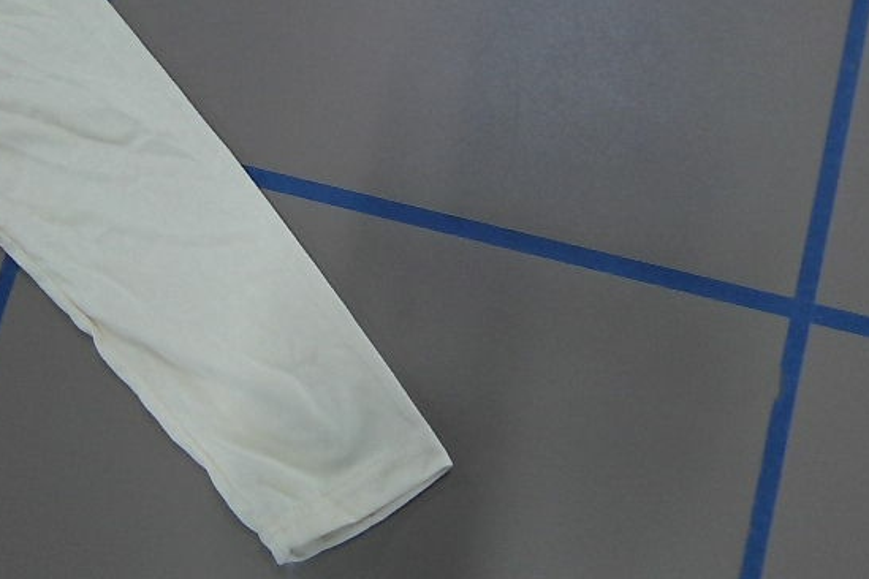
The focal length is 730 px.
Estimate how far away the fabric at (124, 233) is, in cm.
38.1
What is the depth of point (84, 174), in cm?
39.2
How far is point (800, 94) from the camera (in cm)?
37.4
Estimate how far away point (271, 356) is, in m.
0.372
